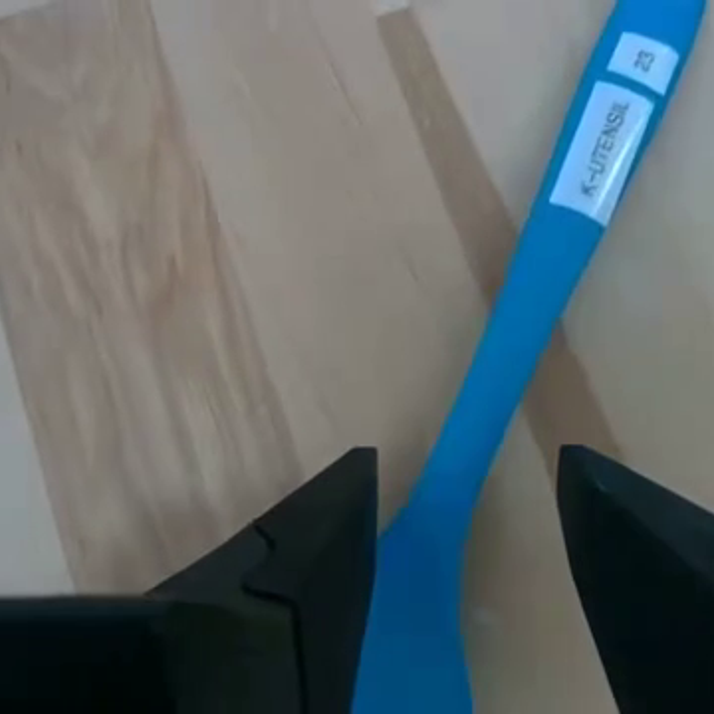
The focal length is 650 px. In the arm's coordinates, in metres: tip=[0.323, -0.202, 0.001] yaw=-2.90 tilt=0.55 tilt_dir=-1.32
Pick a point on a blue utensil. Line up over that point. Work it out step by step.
Blue utensil: pixel (570, 219)
Going straight down, the gripper lands at: (472, 475)
Offset right in the image ≈ 0.018 m
Offset up in the image ≈ 0.045 m
Image right, in the arm's axes = (cos(yaw), sin(yaw)) = (cos(-2.90), sin(-2.90)) = (-0.971, -0.239)
Image up, in the arm's axes = (-sin(yaw), cos(yaw)) = (0.239, -0.971)
Move = offset right · image right + offset up · image up = 0.018 · (-0.971, -0.239) + 0.045 · (0.239, -0.971) = (-0.007, -0.048) m
Goal = tip + move = (0.323, -0.202) + (-0.007, -0.048) = (0.316, -0.250) m
Distance to move = √((-0.007)² + (-0.048)²) = 0.049 m
Lined up already (within 0.02 m)? 0.049 ≥ 0.02, so no
